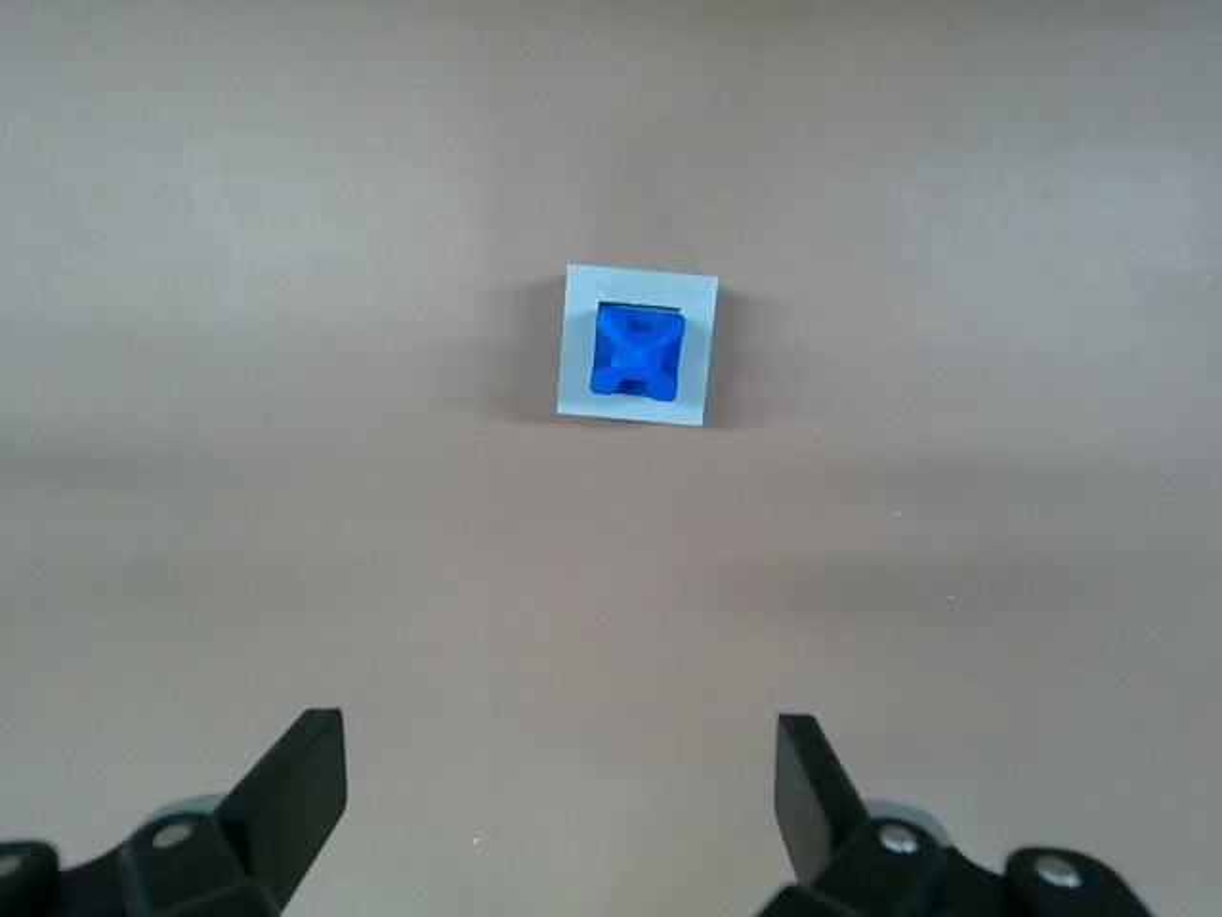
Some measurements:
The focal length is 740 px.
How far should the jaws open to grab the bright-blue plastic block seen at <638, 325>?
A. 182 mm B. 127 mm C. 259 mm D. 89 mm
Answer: D
